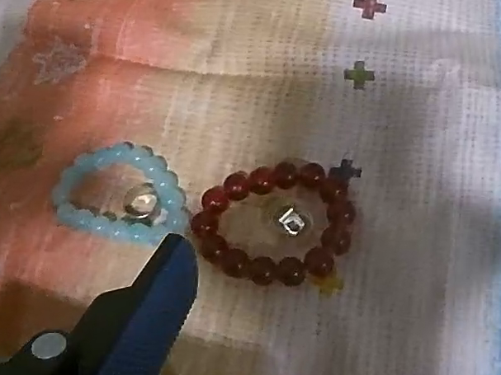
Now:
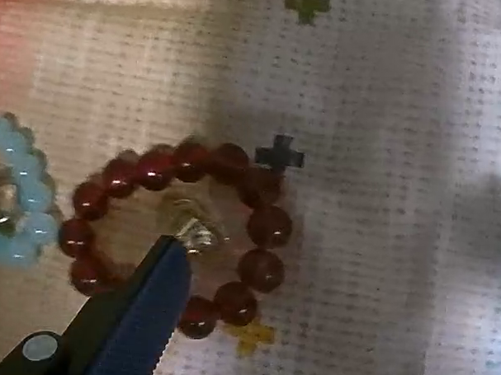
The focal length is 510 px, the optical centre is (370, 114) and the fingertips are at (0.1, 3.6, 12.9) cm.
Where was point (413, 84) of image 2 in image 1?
[431, 122]
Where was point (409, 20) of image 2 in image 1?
[427, 83]
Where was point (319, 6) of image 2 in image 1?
[368, 76]
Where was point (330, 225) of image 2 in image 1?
[380, 210]
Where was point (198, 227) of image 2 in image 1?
[292, 215]
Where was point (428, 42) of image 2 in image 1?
[439, 96]
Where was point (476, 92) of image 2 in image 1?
[471, 125]
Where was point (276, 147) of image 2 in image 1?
[342, 166]
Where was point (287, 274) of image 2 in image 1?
[353, 241]
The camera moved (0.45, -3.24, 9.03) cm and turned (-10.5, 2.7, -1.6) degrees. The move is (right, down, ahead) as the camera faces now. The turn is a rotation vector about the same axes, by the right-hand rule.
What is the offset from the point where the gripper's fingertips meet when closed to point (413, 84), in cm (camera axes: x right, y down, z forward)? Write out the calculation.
Match in image 1: (431, 122)
Lens distortion: small
Corrected for the turn = (431, 122) rotated by (10.5, -2.7, 1.6) degrees = (408, 29)
Shift in y = 29 - 84 = -55 px
Pixels from centre = 29 - 114 = -85 px
Depth = (focal length × move down - pixels from centre × move ahead) / shift = (510 × (-3.24) - (-85) × 9.03) / (-55) = (-1652.4 - (-767.55)) / (-55) = -884.85 / (-55) = 16.1 cm
Right of the camera = (x - centre x) × depth / focal length = (413 - 370) × 16.1 / 510 = 1.4 cm
Down from the camera = (y - centre y) × depth / focal length = (84 - 114) × 16.1 / 510 = -0.9 cm
Offset = (right, down, depth) - fingertips = (1.4, -0.9, 16.1) - (0.1, 3.6, 12.9) = (1.3, -4.5, 3.2) cm
If I closed now, would that point be between the fingertips? no
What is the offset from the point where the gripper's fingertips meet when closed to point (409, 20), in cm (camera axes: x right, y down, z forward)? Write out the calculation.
Match in image 1: (427, 83)
Lens distortion: small
Corrected for the turn = (427, 83) rotated by (10.5, -2.7, 1.6) degrees = (406, -11)
Shift in y = -11 - 20 = -31 px
Pixels from centre = -11 - 114 = -125 px
Depth = (focal length × move down - pixels from centre × move ahead) / shift = (510 × (-3.24) - (-125) × 9.03) / (-31) = (-1652.4 - (-1128.75)) / (-31) = -523.65 / (-31) = 16.9 cm
Right of the camera = (x - centre x) × depth / focal length = (409 - 370) × 16.9 / 510 = 1.3 cm
Down from the camera = (y - centre y) × depth / focal length = (20 - 114) × 16.9 / 510 = -3.1 cm
Offset = (right, down, depth) - fingertips = (1.3, -3.1, 16.9) - (0.1, 3.6, 12.9) = (1.2, -6.7, 4.0) cm
If I closed now, would that point be between the fingertips? no
